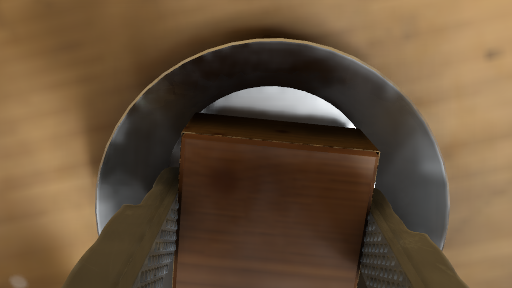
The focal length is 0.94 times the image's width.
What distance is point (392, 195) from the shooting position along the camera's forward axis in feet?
0.70

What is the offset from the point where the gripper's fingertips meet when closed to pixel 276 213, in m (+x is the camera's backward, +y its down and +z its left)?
(0.032, 0.000, -0.002)

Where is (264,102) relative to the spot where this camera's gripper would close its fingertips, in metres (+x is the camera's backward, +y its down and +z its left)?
(-0.005, -0.044, 0.002)

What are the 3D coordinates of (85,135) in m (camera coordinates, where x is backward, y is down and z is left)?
(-0.219, -0.004, 0.078)

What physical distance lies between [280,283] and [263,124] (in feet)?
0.20

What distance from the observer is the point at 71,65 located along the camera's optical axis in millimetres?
211

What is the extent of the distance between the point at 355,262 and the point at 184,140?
7.8 cm

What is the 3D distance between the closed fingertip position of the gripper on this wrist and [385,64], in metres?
0.08

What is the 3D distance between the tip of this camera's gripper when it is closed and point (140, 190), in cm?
5.6

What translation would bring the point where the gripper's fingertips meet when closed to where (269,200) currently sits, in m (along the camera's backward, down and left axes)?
(0.033, -0.005, 0.001)

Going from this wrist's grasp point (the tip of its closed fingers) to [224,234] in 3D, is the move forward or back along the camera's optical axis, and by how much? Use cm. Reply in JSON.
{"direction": "back", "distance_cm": 3.0}

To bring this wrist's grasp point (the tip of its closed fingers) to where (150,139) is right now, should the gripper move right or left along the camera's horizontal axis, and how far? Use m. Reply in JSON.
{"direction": "left", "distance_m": 0.050}

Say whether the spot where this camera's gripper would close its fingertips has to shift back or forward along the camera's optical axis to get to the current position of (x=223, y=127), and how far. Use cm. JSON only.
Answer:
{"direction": "back", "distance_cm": 2.5}

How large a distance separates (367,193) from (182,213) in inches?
2.64

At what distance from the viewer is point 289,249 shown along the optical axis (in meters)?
0.18

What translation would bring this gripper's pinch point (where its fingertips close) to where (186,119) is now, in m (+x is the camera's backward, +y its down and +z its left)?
(-0.004, -0.036, 0.036)

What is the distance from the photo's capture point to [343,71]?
7.22 inches

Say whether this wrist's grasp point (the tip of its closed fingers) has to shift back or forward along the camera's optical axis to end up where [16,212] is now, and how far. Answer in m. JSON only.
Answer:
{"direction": "forward", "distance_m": 0.023}

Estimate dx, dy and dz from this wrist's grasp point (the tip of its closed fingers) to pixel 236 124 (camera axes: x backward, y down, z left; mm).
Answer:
(17, -33, 13)

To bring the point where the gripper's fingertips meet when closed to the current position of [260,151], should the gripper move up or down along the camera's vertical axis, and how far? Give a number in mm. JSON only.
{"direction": "up", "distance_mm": 23}
